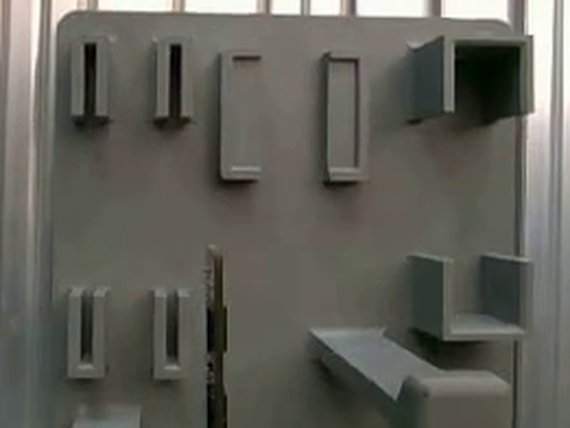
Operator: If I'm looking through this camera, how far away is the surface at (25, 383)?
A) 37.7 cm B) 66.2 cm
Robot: A
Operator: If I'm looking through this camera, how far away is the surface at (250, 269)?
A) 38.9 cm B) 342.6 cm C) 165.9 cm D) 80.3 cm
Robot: A
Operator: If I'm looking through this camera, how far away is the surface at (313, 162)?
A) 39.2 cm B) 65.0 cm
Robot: A
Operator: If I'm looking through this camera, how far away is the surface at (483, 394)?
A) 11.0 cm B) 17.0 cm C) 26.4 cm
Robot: C
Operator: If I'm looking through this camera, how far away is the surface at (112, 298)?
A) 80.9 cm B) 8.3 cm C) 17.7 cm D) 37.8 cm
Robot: D
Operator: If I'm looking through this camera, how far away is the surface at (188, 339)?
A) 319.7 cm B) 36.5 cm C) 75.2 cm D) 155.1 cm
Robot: B
